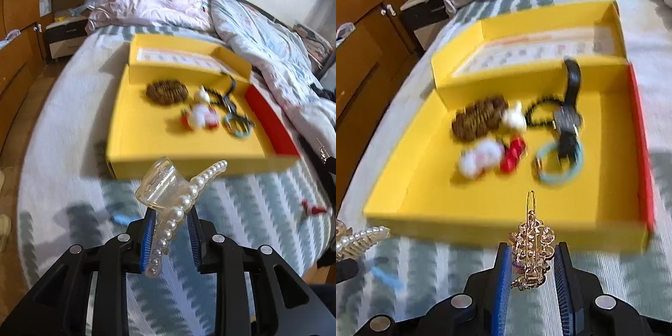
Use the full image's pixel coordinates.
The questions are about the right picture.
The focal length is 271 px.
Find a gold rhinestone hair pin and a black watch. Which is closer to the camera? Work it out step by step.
Gold rhinestone hair pin: pixel (532, 253), depth ≈ 12.6 cm
Black watch: pixel (567, 109), depth ≈ 35.3 cm
Comparison: 12.6 < 35.3
Closer to the camera: gold rhinestone hair pin
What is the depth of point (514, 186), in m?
0.318
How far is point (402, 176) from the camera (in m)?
0.369
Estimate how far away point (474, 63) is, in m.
0.467
